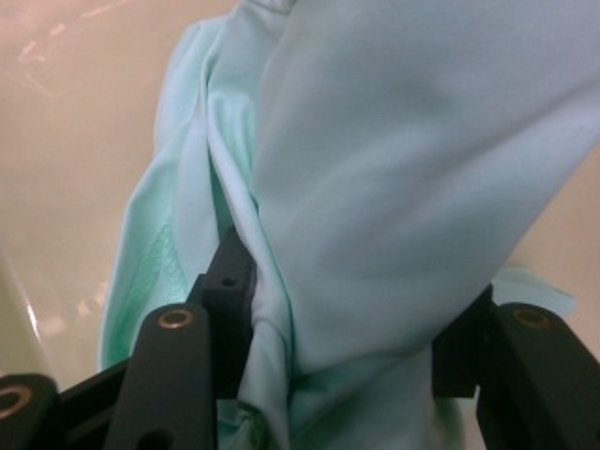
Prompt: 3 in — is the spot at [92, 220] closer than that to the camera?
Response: No.

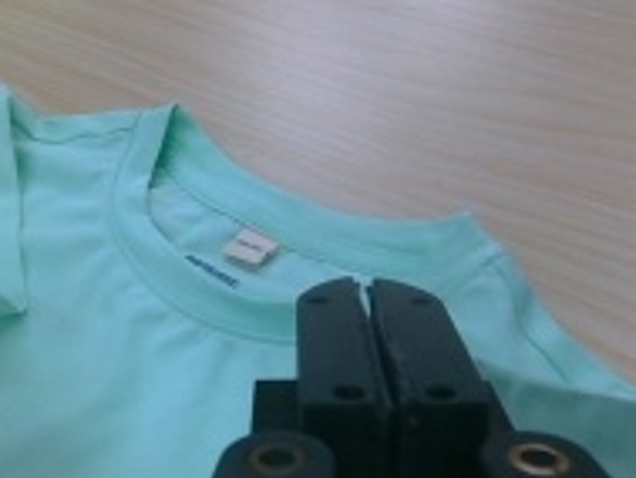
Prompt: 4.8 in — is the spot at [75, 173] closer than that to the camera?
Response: No.

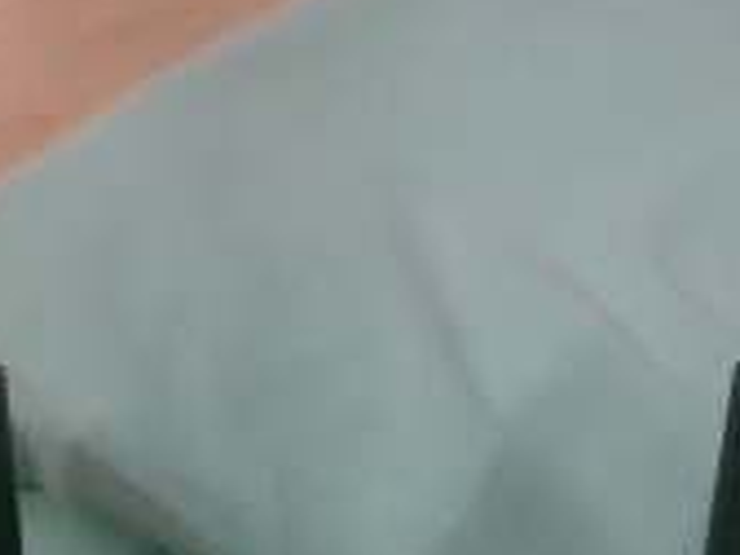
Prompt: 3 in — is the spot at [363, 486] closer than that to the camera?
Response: No.

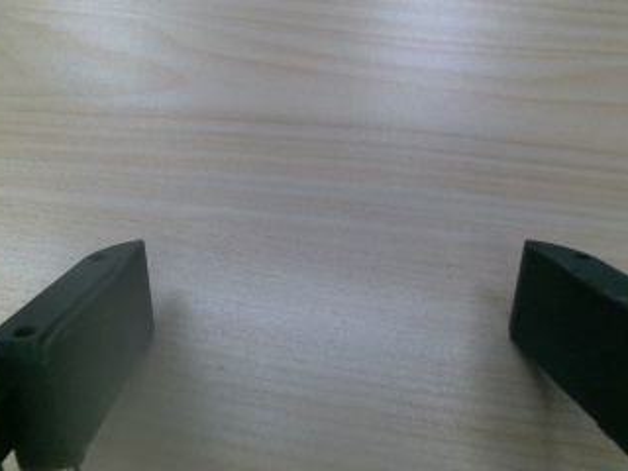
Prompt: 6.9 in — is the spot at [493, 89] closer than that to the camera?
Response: Yes.

